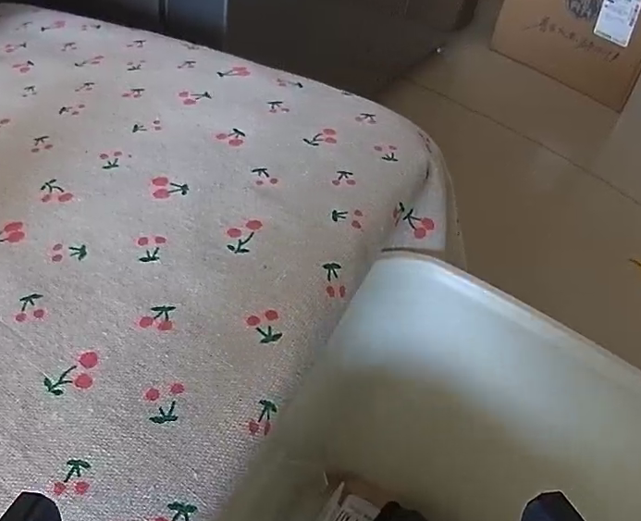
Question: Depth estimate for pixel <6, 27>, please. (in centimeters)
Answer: Maybe 33.8 centimeters.

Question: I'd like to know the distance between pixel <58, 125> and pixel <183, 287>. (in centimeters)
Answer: Best guess: 12.6 centimeters.

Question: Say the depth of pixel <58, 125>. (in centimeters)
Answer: Looks like 24.6 centimeters.

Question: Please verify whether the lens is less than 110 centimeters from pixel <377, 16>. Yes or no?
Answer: yes

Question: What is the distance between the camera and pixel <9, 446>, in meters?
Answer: Approximately 0.133 meters.

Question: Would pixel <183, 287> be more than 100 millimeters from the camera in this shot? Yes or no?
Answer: yes

